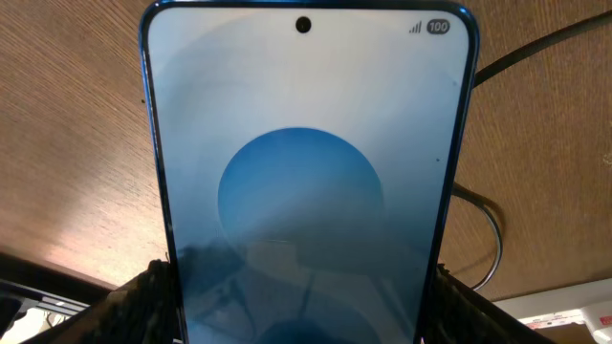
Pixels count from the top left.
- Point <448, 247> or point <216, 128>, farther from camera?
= point <448, 247>
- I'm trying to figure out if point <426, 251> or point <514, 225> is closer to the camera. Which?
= point <426, 251>
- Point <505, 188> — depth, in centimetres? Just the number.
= 23.4
